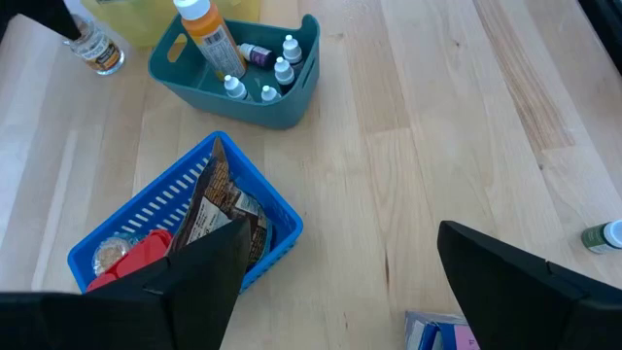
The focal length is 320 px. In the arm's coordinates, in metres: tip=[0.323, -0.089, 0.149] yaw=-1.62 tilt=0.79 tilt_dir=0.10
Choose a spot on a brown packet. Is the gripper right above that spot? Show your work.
Brown packet: at (221, 204)
Spot straight below the gripper: (356, 283)
Gap right in the picture: about -0.084 m
Gap up in the picture: about 0.043 m
Picture right, in the arm's axes = (cos(yaw), sin(yaw)) = (cos(-1.62), sin(-1.62)) = (-0.049, -0.999)
Picture up, in the arm's axes = (-sin(yaw), cos(yaw)) = (0.999, -0.049)
Move = gap right * picture right + gap up * picture up = -0.084 * (-0.049, -0.999) + 0.043 * (0.999, -0.049) = (0.047, 0.082) m
New position = tip + move = (0.323, -0.089) + (0.047, 0.082) = (0.370, -0.007) m
Distance to move = sqrt(0.047^2 + 0.082^2) = 0.095 m
Lined up (within 0.02 m)? 0.095 >= 0.02, so no
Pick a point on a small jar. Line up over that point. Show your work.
Small jar: at (601, 237)
Spot straight below the gripper: (356, 283)
Gap right in the picture: about 0.172 m
Gap up in the picture: about 0.025 m
Picture right, in the arm's axes = (cos(yaw), sin(yaw)) = (cos(-1.62), sin(-1.62)) = (-0.049, -0.999)
Picture up, in the arm's axes = (-sin(yaw), cos(yaw)) = (0.999, -0.049)
Move = gap right * picture right + gap up * picture up = 0.172 * (-0.049, -0.999) + 0.025 * (0.999, -0.049) = (0.017, -0.173) m
New position = tip + move = (0.323, -0.089) + (0.017, -0.173) = (0.340, -0.262) m
Distance to move = sqrt(0.017^2 + (-0.173)^2) = 0.174 m
Lined up before the move (within 0.02 m)? 0.174 >= 0.02, so no
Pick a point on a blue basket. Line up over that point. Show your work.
Blue basket: at (154, 210)
Spot straight below the gripper: (356, 283)
Gap right in the picture: about -0.164 m
Gap up in the picture: about 0.057 m
Picture right, in the arm's axes = (cos(yaw), sin(yaw)) = (cos(-1.62), sin(-1.62)) = (-0.049, -0.999)
Picture up, in the arm's axes = (-sin(yaw), cos(yaw)) = (0.999, -0.049)
Move = gap right * picture right + gap up * picture up = -0.164 * (-0.049, -0.999) + 0.057 * (0.999, -0.049) = (0.065, 0.161) m
New position = tip + move = (0.323, -0.089) + (0.065, 0.161) = (0.388, 0.072) m
Distance to move = sqrt(0.065^2 + 0.161^2) = 0.174 m
Lined up before the move (within 0.02 m)? 0.174 >= 0.02, so no
